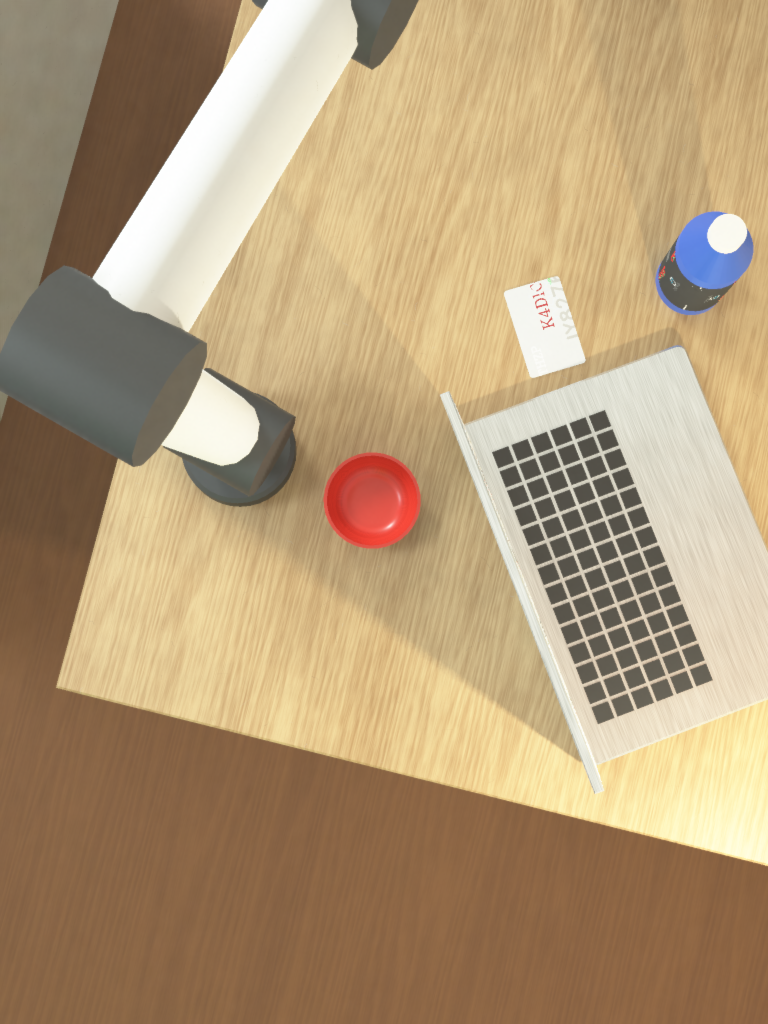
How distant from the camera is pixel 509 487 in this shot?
1.379 m

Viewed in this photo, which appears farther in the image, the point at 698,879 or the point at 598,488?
the point at 698,879

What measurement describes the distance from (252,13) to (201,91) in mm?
667

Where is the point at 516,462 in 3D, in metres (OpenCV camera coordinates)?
(0.121, -0.045, 1.381)

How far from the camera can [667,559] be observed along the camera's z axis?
1372 mm

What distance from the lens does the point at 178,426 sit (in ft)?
3.097

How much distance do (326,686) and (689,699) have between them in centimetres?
32.6

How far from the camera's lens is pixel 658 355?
139.3 centimetres

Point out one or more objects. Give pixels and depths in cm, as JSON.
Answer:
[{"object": "bottle", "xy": [704, 262], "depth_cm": 128.8}, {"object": "card", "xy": [544, 327], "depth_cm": 140.7}]

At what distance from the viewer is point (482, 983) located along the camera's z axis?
6.409 ft

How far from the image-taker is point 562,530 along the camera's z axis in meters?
1.373

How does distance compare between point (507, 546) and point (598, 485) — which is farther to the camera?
point (598, 485)

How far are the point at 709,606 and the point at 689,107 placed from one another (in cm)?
47.3

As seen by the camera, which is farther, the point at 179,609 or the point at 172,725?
the point at 172,725

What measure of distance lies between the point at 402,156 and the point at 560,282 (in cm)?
19.1

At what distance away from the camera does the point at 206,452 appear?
111.0cm

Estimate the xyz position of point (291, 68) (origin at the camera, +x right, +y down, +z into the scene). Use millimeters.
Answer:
(-54, -257, 878)

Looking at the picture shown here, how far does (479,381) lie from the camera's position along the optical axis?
1402mm
